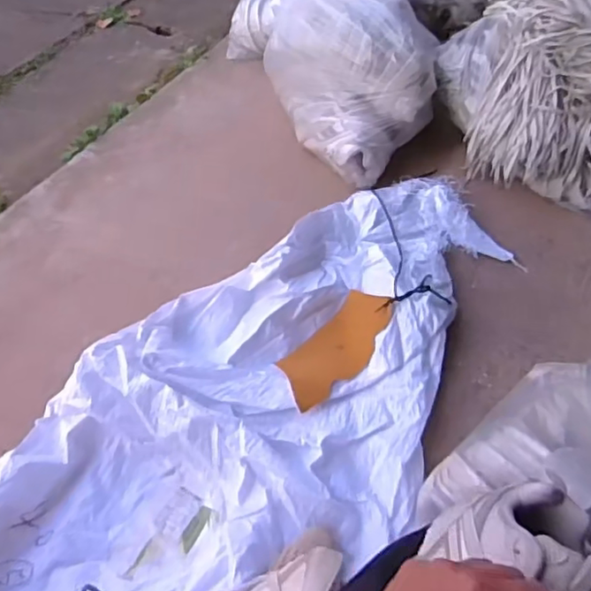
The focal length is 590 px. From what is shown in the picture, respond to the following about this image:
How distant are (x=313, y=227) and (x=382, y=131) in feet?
0.899

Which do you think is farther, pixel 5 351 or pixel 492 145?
pixel 492 145

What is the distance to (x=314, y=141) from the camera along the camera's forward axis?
131.1 centimetres

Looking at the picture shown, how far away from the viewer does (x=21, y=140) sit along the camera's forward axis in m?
1.465

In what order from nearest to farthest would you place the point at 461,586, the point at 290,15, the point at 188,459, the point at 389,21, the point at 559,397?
the point at 461,586 → the point at 559,397 → the point at 188,459 → the point at 389,21 → the point at 290,15

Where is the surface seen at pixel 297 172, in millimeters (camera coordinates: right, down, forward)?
(4, -288, 1336)

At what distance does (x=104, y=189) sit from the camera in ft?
4.281

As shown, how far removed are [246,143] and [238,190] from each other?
184 millimetres

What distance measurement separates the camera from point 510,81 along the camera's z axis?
1.176 meters

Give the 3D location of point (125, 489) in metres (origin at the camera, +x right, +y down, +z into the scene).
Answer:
(-0.255, 0.284, 0.930)

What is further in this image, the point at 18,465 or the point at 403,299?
the point at 403,299

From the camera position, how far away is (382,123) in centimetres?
122.7

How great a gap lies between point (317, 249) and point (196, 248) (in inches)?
9.44

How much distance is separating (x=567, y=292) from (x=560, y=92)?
1.305ft

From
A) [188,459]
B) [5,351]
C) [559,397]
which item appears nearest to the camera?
[559,397]

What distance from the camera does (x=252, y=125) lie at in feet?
4.655

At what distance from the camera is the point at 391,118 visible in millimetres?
1220

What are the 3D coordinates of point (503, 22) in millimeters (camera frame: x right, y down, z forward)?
(453, -597, 1226)

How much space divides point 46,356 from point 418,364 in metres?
0.655

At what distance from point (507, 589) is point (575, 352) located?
2.604ft

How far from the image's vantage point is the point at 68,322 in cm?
112.0

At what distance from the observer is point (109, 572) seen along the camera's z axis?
86.1 cm
